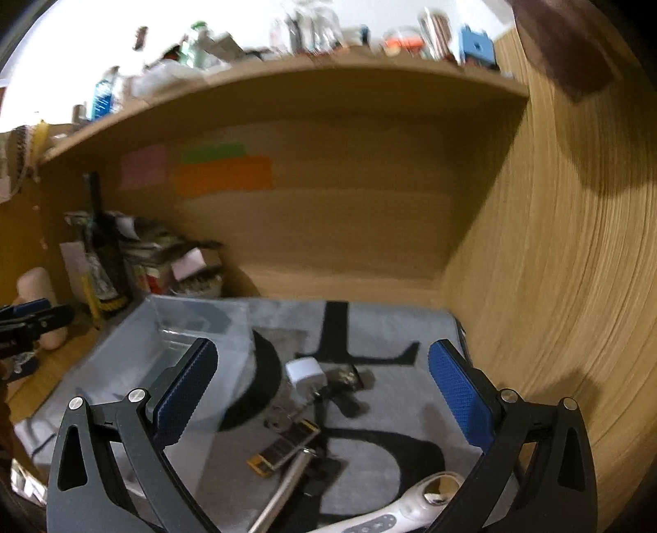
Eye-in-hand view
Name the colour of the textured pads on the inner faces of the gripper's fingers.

The textured pads are blue.

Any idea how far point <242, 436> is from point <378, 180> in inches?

Approximately 16.1 inches.

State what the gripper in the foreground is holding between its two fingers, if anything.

nothing

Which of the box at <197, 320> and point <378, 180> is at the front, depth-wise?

The box at <197, 320>.

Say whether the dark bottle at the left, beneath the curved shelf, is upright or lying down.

upright

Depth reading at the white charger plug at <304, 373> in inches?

Approximately 10.1 inches.

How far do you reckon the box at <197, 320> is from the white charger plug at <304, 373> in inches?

Approximately 6.8 inches.

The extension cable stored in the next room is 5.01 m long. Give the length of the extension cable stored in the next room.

5.01 m

